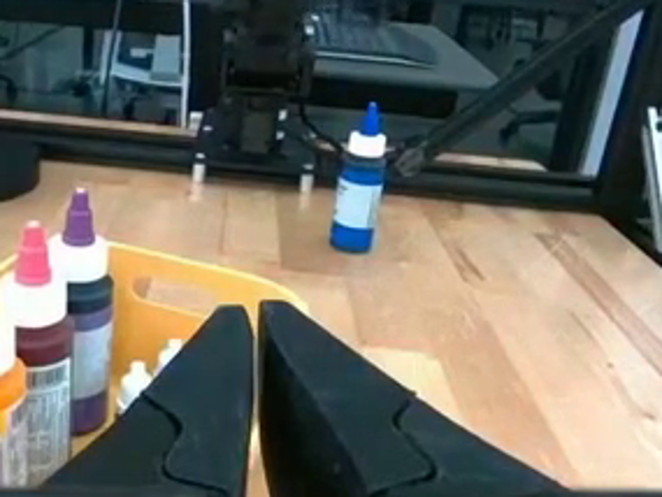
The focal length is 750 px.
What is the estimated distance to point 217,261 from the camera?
568mm

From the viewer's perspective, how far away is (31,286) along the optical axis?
0.920 feet

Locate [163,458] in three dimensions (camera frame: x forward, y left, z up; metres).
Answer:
(0.061, 0.014, -0.017)

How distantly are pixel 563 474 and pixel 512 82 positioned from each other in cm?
46.3

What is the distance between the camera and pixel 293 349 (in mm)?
89

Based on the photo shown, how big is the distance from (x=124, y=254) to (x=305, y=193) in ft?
1.255

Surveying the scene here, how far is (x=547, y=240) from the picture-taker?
2.391 ft

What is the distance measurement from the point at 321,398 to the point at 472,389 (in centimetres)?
40.4

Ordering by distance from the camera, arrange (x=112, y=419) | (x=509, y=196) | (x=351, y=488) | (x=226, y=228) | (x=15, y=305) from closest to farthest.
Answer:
(x=351, y=488)
(x=15, y=305)
(x=112, y=419)
(x=226, y=228)
(x=509, y=196)

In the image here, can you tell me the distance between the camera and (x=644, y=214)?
31.23 inches

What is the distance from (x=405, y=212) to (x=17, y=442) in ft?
1.691

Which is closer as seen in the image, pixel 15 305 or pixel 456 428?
pixel 456 428

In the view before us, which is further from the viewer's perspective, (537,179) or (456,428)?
(537,179)

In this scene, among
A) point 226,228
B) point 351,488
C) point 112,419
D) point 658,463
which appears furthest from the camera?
point 226,228

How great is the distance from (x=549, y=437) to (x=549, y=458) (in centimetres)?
1.9

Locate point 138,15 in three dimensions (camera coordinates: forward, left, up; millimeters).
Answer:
(1048, 279, 340)

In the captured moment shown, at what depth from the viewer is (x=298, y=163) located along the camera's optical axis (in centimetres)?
75.1

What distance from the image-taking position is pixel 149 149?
748mm

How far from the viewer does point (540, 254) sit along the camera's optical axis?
693mm

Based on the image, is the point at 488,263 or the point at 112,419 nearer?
the point at 112,419

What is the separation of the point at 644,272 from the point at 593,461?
1.022ft

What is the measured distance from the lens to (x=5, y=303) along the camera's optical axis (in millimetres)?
279

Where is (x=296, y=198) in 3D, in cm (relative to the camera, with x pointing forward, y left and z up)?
(72.6, 3.6, 4.8)
